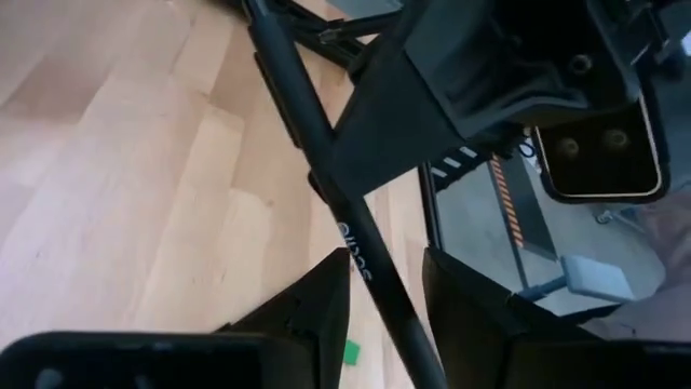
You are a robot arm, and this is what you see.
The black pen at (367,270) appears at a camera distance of 11 cm.
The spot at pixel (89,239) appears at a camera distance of 27 cm.
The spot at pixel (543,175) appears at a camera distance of 17 cm.
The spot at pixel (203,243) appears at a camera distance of 32 cm.
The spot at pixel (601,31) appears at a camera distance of 9 cm.
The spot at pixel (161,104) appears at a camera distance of 37 cm.
